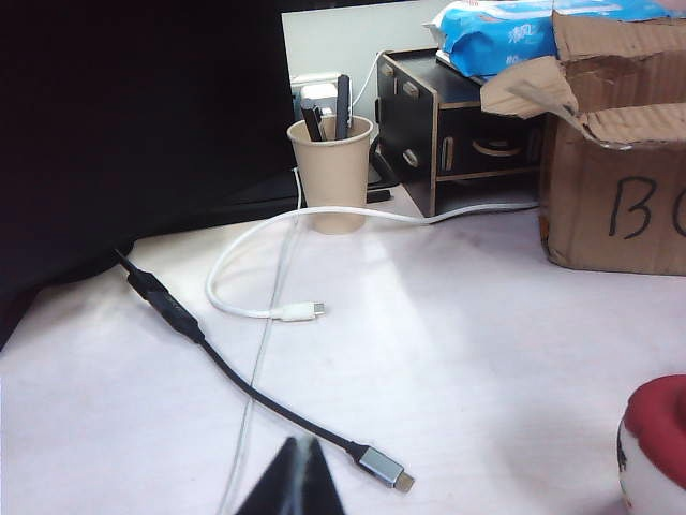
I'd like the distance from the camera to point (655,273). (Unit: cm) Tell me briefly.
It's 37.3 cm away.

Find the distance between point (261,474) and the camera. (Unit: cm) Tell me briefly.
It's 25.4 cm away.

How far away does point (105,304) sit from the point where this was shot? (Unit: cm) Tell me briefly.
38.9 cm or so.

